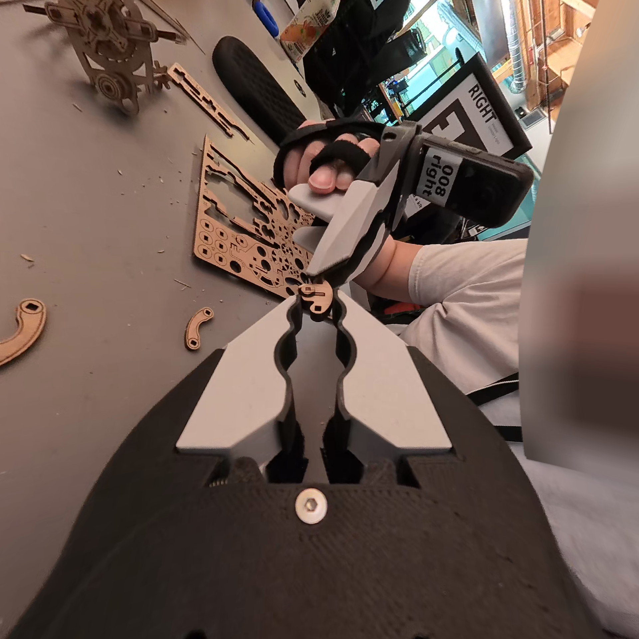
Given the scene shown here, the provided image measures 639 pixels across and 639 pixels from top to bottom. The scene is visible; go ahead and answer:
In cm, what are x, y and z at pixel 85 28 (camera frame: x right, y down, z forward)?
(-13.0, -16.1, 14.8)

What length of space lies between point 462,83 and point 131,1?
74.5cm

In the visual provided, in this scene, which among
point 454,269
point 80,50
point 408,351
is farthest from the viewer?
point 454,269

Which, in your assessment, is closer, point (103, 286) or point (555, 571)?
point (555, 571)

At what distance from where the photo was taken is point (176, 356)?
0.15m

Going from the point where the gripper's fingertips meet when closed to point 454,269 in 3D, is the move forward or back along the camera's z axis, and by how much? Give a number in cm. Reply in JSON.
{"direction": "forward", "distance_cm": 25.8}

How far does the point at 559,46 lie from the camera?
467.4cm

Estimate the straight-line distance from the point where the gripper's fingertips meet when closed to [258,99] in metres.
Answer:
0.30

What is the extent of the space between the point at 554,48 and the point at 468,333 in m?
7.60

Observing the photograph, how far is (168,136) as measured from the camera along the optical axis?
20.7 cm

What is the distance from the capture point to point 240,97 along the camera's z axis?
0.31 meters

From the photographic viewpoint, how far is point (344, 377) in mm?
83

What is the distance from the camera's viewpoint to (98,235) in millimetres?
140

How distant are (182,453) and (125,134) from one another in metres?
0.21

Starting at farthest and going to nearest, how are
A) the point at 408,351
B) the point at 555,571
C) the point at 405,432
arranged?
the point at 408,351
the point at 405,432
the point at 555,571

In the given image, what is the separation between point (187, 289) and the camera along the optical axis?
16.9 centimetres

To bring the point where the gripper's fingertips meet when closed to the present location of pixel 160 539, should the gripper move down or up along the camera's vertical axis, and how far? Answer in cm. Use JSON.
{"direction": "down", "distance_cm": 5.2}

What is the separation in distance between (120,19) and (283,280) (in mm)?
182

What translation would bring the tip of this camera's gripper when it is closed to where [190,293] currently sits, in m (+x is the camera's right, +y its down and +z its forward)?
(-0.081, -0.002, 0.017)

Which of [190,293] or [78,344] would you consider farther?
[190,293]

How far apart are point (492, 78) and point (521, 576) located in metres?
0.87

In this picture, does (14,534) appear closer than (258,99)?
Yes

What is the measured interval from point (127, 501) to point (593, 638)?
8.1 cm

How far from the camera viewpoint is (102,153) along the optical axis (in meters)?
0.16

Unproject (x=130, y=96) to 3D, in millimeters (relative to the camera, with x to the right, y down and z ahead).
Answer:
(-124, -146, 176)

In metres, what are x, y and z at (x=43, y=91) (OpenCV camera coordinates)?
(-0.151, -0.125, 0.146)

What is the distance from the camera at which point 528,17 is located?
176.86 inches
